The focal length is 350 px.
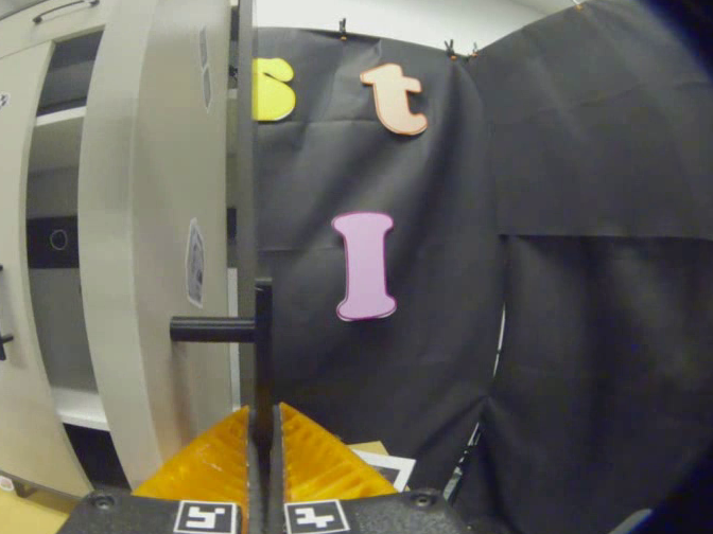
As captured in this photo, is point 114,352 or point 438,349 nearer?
point 114,352

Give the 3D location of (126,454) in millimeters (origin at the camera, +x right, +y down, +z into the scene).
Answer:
(-75, 77, 82)

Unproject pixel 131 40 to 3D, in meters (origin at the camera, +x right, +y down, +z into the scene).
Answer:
(-0.065, -0.088, 0.070)

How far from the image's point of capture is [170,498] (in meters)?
0.06

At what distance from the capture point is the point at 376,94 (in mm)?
913

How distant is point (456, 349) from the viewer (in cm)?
104.1

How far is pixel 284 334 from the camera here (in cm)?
88.2

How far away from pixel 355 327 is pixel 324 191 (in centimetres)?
43.4

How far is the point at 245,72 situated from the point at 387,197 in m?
0.67

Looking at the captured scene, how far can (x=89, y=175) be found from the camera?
7.3cm

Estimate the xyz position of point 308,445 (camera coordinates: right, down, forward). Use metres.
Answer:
(-0.012, 0.069, 0.100)

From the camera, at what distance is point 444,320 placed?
3.341ft

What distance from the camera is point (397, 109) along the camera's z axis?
0.93m

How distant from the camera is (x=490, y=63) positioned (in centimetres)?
92.2

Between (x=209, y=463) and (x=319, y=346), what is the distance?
860 mm

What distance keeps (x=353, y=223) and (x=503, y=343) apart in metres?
0.66

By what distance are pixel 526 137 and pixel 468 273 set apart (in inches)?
20.37

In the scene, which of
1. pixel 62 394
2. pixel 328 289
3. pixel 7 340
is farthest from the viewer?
pixel 328 289

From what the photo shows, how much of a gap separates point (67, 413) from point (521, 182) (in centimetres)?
121.8

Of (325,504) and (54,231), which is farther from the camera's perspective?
(54,231)

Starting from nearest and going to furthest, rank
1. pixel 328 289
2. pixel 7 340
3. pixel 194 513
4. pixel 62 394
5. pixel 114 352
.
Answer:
pixel 194 513 < pixel 114 352 < pixel 7 340 < pixel 62 394 < pixel 328 289

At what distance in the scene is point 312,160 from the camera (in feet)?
2.88

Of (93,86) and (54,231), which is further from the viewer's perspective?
(54,231)
